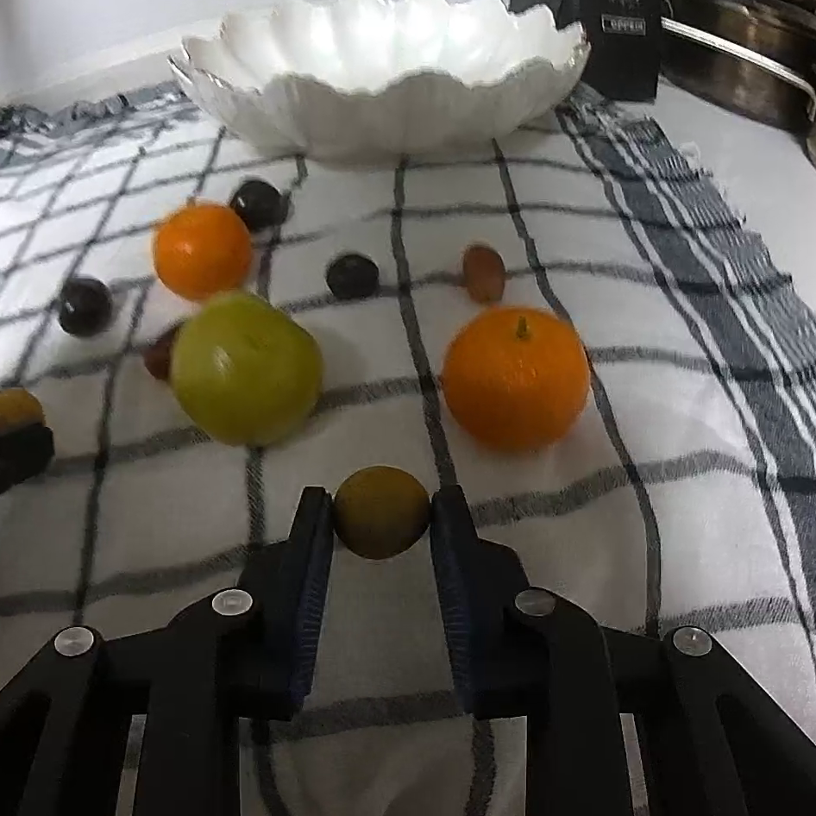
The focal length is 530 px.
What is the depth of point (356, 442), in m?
0.173
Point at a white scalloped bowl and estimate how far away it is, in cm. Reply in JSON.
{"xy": [356, 78], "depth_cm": 39.9}
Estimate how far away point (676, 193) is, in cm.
27.1
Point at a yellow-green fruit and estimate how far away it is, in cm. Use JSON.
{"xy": [380, 502], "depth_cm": 11.3}
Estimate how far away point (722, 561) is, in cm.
13.1
